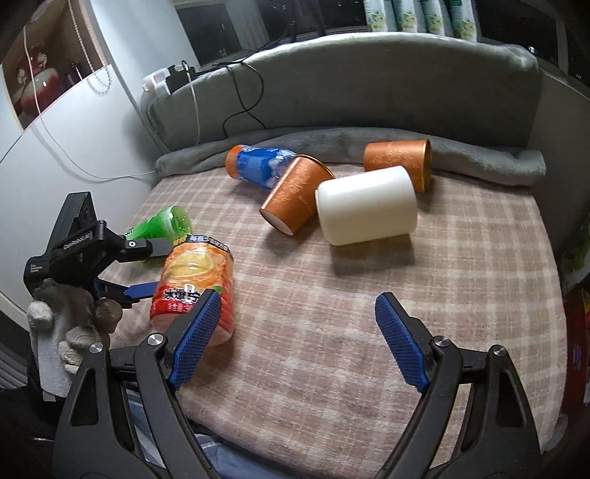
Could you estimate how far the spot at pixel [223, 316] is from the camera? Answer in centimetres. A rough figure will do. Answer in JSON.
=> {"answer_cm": 19}
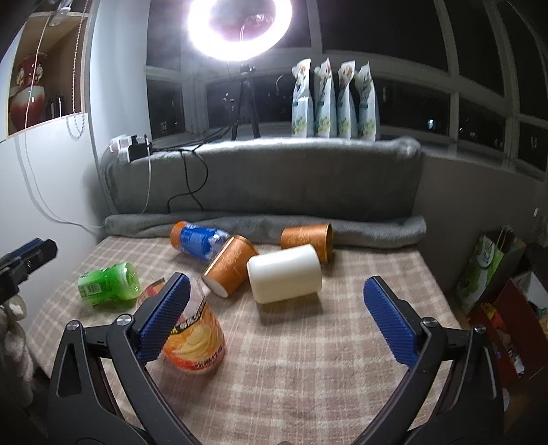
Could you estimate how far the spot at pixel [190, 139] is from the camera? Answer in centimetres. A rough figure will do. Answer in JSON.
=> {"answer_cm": 100}
